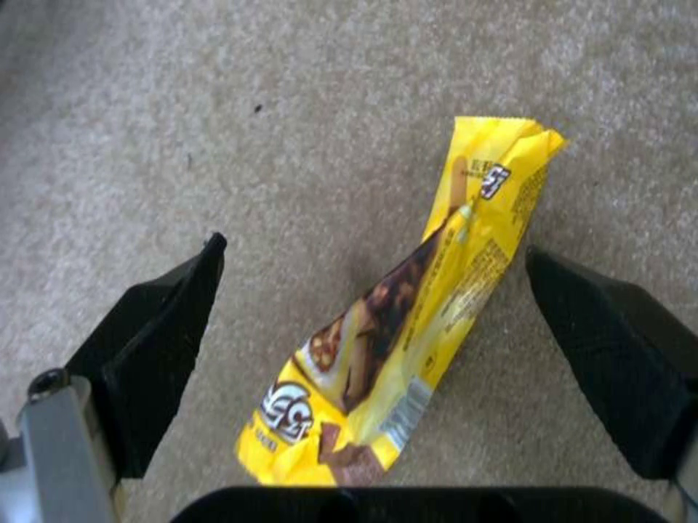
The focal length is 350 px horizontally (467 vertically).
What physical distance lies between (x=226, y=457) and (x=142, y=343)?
15.5 centimetres

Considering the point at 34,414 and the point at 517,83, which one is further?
the point at 517,83

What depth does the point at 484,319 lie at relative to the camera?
197 mm

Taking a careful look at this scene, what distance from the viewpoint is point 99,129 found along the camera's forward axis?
0.234 metres

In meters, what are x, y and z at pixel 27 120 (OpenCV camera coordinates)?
(-0.221, -0.073, 0.243)

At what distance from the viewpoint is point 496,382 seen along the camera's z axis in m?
0.194

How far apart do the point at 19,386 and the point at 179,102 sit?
0.563 feet

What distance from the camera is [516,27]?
0.205 m

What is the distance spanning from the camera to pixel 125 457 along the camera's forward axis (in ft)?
0.252

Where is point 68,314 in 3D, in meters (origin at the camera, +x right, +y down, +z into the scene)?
(-0.182, 0.026, 0.228)

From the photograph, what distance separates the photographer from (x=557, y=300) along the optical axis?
0.354 ft

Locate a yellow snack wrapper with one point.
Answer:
(407,319)

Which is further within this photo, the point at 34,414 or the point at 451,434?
the point at 451,434

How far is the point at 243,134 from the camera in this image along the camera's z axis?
0.227 m

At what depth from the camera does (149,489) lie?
21.8 cm

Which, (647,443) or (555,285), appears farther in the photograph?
(555,285)

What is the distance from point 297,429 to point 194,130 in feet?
0.508

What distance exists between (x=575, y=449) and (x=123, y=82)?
31.8 cm
